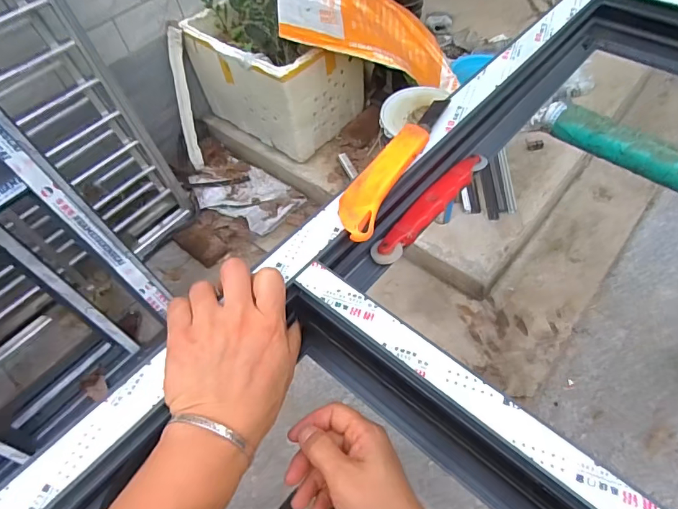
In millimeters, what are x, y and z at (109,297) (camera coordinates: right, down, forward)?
(-853, 162, 1727)

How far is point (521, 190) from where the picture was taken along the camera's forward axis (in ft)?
5.470

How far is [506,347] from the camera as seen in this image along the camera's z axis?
4.734 ft

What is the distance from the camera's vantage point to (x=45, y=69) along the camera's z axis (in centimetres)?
143.5

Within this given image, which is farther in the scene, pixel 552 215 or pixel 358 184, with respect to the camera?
pixel 552 215

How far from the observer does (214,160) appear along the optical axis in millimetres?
2051

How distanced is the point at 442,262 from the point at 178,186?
3.565 ft

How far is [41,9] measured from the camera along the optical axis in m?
1.350

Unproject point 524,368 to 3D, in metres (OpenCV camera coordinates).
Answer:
(0.610, 0.372, 1.409)

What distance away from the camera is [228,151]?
6.675 feet

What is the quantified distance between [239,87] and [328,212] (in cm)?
151.3

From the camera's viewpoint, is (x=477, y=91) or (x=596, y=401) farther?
(x=596, y=401)

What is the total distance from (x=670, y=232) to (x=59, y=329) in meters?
2.263

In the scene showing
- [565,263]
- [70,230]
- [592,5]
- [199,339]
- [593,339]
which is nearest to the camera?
[199,339]

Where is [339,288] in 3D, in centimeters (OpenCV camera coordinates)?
(0.2, 2.7, 36.1)

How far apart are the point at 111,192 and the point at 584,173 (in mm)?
1870

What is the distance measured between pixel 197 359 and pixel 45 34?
1505mm

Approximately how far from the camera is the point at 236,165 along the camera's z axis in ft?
6.601

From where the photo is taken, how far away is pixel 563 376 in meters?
1.385

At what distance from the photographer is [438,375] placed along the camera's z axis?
0.310 metres

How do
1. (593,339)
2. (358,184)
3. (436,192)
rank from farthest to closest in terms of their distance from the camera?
(593,339) → (436,192) → (358,184)

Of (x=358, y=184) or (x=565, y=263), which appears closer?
(x=358, y=184)

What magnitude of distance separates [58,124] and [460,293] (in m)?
1.408
